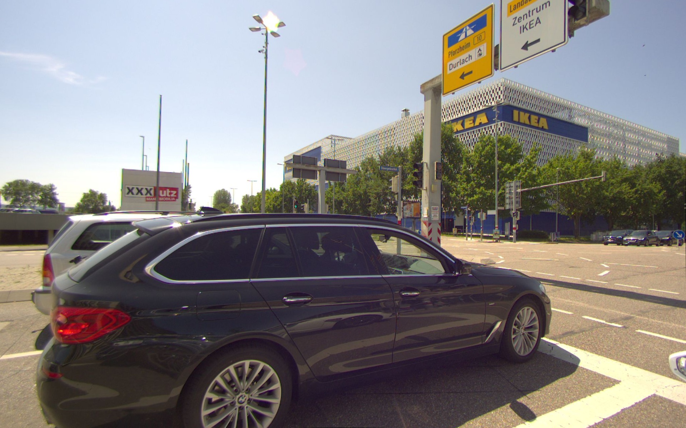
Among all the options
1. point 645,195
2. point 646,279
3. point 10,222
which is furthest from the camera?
point 645,195

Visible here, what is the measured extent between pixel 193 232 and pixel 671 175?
292 ft

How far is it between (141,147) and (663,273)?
2475 inches

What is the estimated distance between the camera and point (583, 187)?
1910 inches

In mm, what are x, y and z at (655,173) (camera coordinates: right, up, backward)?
(58756, 7944, -66623)

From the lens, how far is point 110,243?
2.28 meters

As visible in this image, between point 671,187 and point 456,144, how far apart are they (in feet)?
144

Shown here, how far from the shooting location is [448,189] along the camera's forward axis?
54.9m

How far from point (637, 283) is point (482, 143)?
49.0 metres

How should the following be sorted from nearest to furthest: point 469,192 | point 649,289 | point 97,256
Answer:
point 97,256
point 649,289
point 469,192

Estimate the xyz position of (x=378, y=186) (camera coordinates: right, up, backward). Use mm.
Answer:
(6510, 5727, -69698)

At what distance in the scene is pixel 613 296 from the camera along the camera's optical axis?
6734 millimetres

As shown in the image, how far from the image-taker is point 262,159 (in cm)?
2324

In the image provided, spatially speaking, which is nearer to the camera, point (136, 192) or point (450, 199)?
point (136, 192)

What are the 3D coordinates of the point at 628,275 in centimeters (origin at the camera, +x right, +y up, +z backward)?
(755, -153, -939)

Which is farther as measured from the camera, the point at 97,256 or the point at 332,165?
the point at 332,165

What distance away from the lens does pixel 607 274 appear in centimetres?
972

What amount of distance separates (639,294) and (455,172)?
53264mm

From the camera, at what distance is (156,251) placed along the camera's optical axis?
7.01 ft

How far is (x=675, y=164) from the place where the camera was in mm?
67889

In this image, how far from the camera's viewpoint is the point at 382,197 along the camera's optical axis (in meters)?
71.0

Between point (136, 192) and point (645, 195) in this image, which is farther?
point (645, 195)

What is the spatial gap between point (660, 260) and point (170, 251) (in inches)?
704
